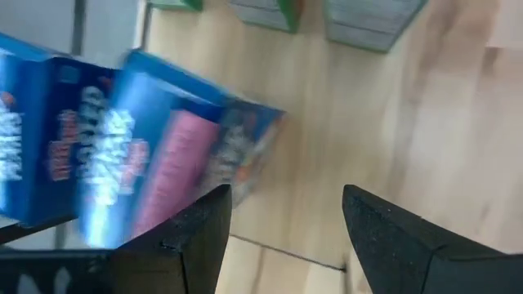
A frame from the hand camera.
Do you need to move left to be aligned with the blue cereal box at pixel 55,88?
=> Yes
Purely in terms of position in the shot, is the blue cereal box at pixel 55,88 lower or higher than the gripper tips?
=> Higher
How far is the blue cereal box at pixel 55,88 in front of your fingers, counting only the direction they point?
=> 0.009m
